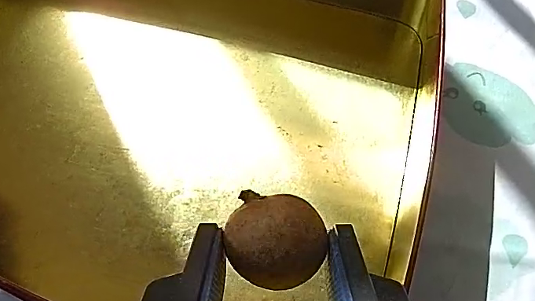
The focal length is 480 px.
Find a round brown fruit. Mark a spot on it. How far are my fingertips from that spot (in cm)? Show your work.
Where the fingertips would meet: pixel (276, 247), depth ≈ 12.9 cm
Round brown fruit: pixel (273, 236), depth ≈ 11.0 cm
Ahead = object depth - fingertip depth = 11.0 - 12.9 = -1.9 cm
Right of the fingertips ≈ -0.1 cm
Down from the fingertips ≈ -0.8 cm
Straight-line distance = √(ahead² + right² + down²) = √((-1.9)² + (-0.1)² + (-0.8)²) = 2.1 cm
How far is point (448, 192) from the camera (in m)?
0.178
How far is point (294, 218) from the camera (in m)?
0.112
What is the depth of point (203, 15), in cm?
22.9
